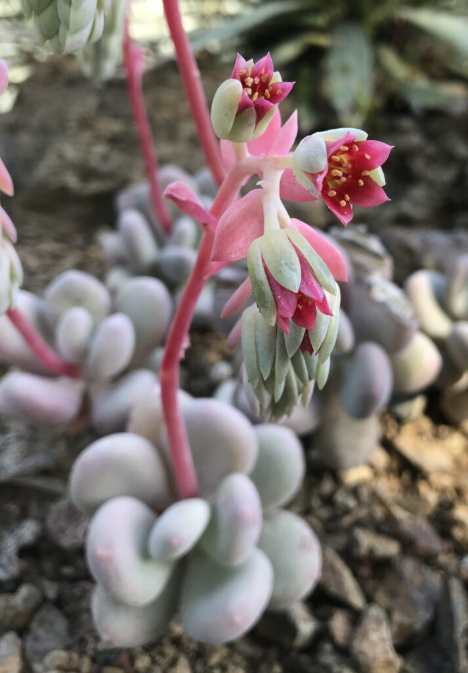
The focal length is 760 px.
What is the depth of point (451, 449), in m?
0.262
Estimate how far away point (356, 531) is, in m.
0.233
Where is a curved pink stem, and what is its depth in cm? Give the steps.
Location: (143, 129)
Edge pixels: (127, 18), (165, 231)
Apparent span = √((165 − 127)² + (231 − 18)²) = 216 px
Physical span ≈ 7.7 cm
Depth = focal length × physical span / apparent span = 760 × 7.7 / 216 = 27.1 cm
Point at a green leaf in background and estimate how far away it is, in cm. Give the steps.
Location: (350, 74)
Edge pixels: (348, 23), (352, 125)
Apparent span = √((352 − 348)² + (125 − 23)²) = 102 px
Physical span ≈ 5.4 cm
Depth = focal length × physical span / apparent span = 760 × 5.4 / 102 = 40.2 cm
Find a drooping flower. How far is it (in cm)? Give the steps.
Location: (342, 169)
Edge pixels: (297, 147), (388, 198)
Apparent span = √((388 − 297)² + (198 − 147)²) = 104 px
Physical span ≈ 1.9 cm
Depth = focal length × physical span / apparent span = 760 × 1.9 / 104 = 13.9 cm
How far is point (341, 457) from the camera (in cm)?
23.9
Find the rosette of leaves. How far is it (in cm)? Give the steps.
Location: (193, 533)
Edge pixels: (94, 576), (304, 469)
Apparent span = √((304 − 94)² + (576 − 469)²) = 236 px
Physical span ≈ 6.0 cm
Depth = focal length × physical span / apparent span = 760 × 6.0 / 236 = 19.3 cm
